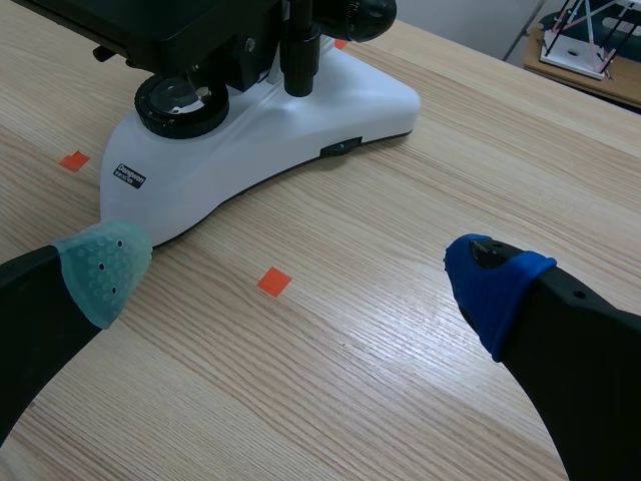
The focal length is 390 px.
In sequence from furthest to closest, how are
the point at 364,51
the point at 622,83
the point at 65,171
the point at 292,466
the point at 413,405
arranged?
the point at 622,83, the point at 364,51, the point at 65,171, the point at 413,405, the point at 292,466

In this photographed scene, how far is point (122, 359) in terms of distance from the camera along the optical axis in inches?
10.48

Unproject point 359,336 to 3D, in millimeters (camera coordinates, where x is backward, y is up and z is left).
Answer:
(-288, -72, -24)

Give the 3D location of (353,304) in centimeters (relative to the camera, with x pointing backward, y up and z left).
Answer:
(-30.1, -5.0, -2.0)

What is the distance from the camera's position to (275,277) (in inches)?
12.09

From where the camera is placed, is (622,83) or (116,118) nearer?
(116,118)

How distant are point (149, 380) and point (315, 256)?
14.9cm

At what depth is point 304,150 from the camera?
33.8 cm

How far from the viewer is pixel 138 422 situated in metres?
0.248

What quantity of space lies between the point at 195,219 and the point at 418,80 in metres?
0.298

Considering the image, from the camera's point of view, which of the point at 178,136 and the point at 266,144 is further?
the point at 266,144

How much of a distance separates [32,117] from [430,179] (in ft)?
1.258

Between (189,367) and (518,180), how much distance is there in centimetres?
33.2

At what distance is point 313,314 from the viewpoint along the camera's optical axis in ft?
0.966

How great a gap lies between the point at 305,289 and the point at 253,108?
0.144m

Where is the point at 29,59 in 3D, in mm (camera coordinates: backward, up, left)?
(-410, 190, 315)

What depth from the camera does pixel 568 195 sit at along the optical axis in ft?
1.222

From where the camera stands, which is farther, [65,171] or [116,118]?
[116,118]

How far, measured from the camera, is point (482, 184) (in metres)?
0.371

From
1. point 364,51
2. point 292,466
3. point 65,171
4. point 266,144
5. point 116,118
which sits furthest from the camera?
point 364,51

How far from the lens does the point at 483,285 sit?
99 millimetres

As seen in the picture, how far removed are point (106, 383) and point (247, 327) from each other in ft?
0.323

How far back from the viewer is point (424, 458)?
251 millimetres
